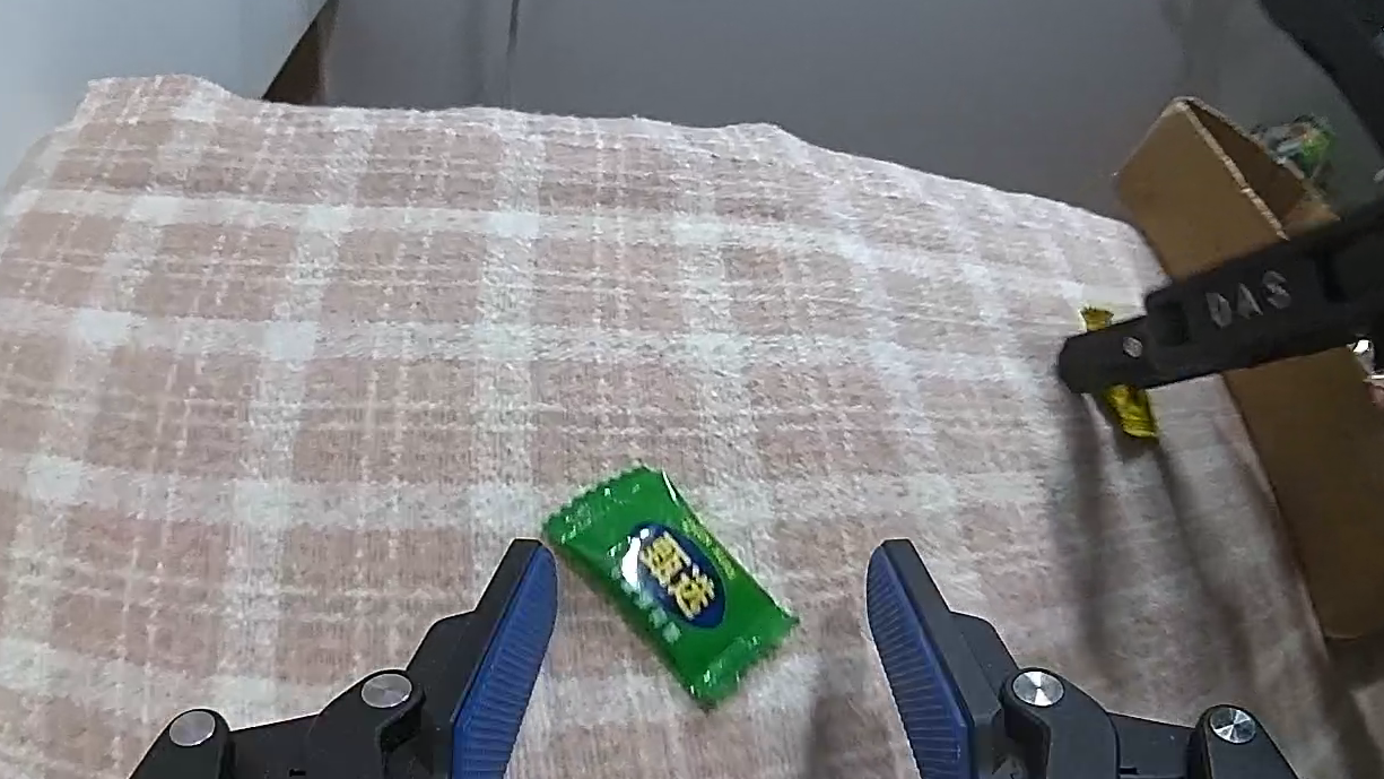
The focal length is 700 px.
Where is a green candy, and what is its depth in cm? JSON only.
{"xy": [627, 534], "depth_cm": 12.3}
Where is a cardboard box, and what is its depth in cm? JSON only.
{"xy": [1199, 187], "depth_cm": 24.1}
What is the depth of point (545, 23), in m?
0.537
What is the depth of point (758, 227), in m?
0.187
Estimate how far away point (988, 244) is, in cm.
22.5
